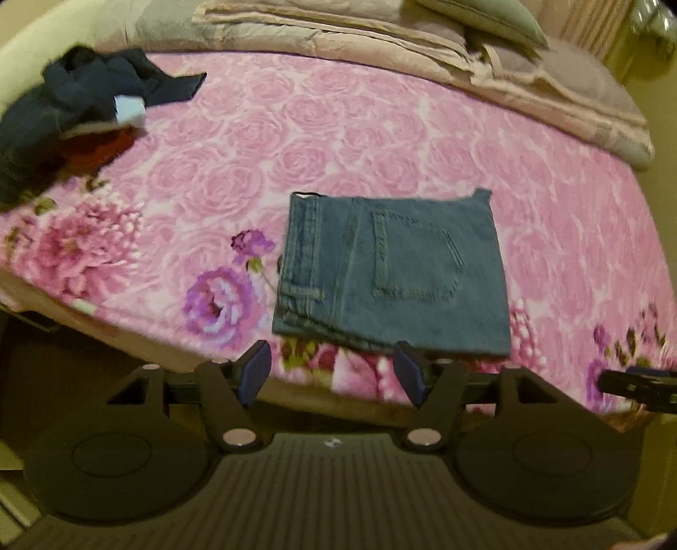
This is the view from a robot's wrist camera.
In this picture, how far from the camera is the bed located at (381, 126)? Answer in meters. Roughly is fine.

Approx. 0.58 meters.

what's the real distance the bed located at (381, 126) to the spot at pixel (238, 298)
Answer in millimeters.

Approx. 428 millimeters.

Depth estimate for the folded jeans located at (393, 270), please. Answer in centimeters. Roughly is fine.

Approx. 38 centimeters.

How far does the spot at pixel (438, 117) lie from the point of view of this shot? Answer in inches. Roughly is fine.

Approx. 24 inches.

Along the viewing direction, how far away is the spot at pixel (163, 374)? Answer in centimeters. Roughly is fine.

Approx. 8 centimeters.

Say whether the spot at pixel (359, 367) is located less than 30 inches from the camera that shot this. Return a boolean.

True

